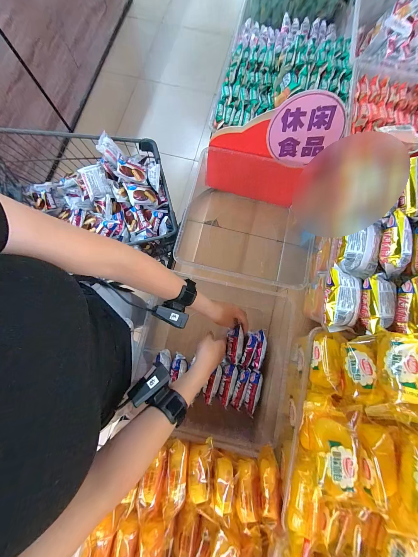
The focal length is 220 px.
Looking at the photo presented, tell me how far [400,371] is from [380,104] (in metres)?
0.57

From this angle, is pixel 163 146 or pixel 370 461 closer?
pixel 370 461

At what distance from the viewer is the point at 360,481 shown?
0.842ft

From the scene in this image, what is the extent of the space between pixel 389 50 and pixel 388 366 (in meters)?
0.78

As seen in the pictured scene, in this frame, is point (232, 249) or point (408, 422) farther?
point (232, 249)

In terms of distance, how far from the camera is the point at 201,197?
657mm

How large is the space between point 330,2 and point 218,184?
0.76 meters

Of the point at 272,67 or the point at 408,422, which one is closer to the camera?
the point at 408,422

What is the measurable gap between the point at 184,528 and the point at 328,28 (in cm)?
134.7

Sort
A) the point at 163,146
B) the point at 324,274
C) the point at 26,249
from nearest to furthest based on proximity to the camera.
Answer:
the point at 26,249 < the point at 324,274 < the point at 163,146

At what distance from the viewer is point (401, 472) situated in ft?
0.77

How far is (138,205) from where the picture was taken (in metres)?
0.67

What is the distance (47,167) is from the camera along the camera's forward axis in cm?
75.2

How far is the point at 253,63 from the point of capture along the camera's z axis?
22.28 inches

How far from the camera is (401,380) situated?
243 mm

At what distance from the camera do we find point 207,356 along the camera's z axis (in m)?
0.41

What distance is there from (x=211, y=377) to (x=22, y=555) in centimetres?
36.1

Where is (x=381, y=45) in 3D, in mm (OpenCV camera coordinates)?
(438, -590, 548)

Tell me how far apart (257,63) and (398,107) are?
0.36 meters

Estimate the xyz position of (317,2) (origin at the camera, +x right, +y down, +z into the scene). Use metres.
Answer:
(0.369, -0.935, 0.732)

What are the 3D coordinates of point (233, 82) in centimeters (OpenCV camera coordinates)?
(6.3, -49.5, 54.6)

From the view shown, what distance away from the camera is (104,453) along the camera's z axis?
0.29 meters

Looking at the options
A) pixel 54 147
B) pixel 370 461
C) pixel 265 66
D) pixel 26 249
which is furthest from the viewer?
pixel 54 147
